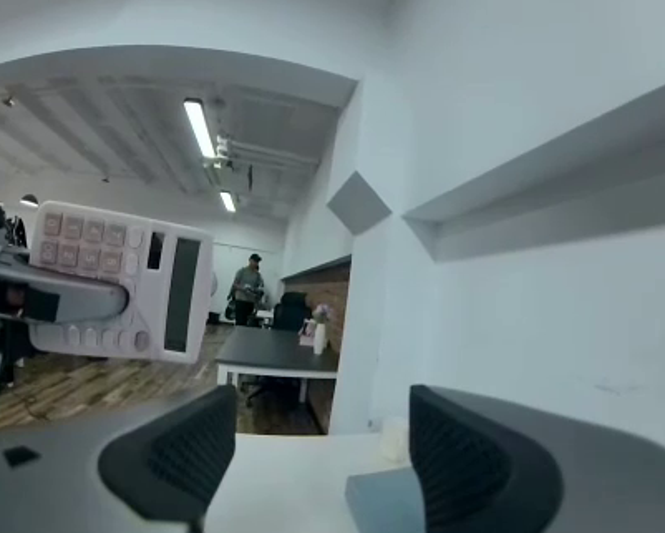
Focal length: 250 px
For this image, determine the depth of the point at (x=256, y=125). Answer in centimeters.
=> Approximately 290.7 cm.
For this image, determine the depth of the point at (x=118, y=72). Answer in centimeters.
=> Approximately 85.1 cm.
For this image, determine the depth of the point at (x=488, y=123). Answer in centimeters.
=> Approximately 49.0 cm.
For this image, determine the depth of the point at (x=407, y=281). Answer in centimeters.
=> Approximately 85.7 cm.
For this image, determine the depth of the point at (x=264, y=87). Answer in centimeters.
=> Approximately 106.6 cm.
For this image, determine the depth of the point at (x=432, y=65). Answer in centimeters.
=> Approximately 72.3 cm.
